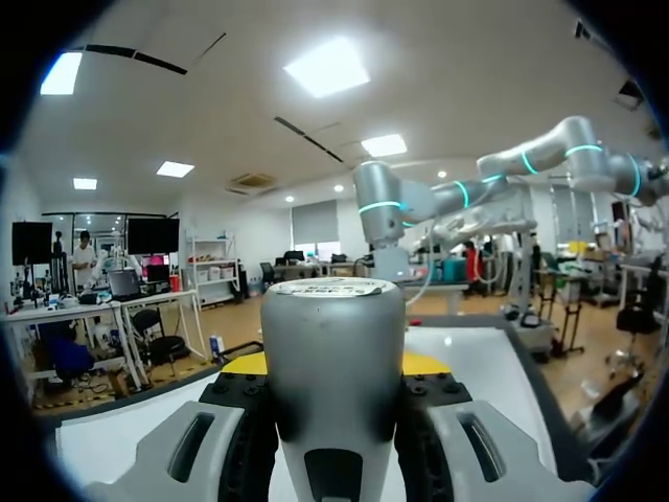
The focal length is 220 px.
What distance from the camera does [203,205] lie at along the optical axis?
14.063 ft

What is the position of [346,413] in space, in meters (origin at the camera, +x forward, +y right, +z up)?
(0.060, 0.002, -0.051)

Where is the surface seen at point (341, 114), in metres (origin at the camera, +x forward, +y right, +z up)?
(2.255, 0.015, 1.736)

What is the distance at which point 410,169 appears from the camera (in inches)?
152.62

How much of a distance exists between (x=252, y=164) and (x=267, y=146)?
0.675 metres

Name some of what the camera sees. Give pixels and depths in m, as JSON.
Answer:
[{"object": "probe", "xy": [332, 346], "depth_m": 0.061}]

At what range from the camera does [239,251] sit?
4.991 metres

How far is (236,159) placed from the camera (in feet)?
10.027

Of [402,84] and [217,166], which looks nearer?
[402,84]

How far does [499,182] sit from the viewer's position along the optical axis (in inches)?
22.45

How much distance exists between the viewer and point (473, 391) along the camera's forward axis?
0.276 metres

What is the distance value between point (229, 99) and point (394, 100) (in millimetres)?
1793

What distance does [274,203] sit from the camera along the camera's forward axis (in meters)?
5.282

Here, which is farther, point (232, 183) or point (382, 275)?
point (232, 183)

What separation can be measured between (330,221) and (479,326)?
17.046ft

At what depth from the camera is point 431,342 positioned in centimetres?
51.2

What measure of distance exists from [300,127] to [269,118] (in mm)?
448

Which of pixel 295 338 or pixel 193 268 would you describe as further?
pixel 193 268
